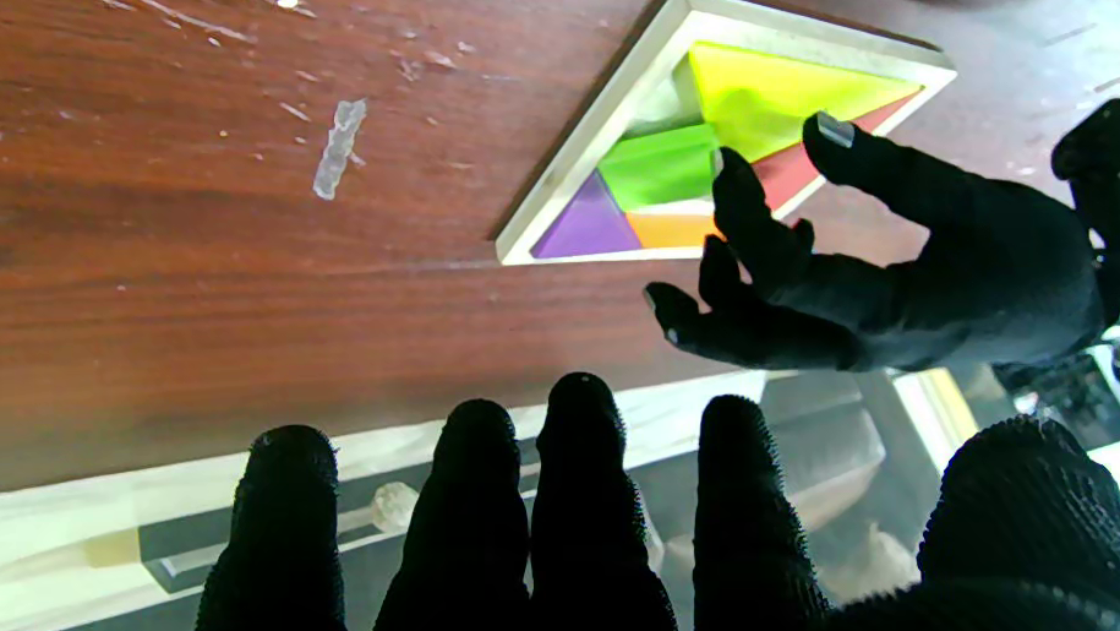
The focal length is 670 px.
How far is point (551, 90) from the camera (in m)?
0.241
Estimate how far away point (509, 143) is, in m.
0.262
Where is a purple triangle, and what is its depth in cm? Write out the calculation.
Location: (588, 230)
Edge pixels: (539, 258), (619, 208)
Size in pixels = sqrt((619 - 539)^2 + (258 - 208)^2) = 94 px
Actual size ≈ 4.8 cm
Depth = focal length * actual size / size in pixels = 670 * 4.8 / 94 = 34.2 cm
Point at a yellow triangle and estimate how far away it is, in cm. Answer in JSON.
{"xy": [763, 90], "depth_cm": 27.1}
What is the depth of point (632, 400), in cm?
73.5
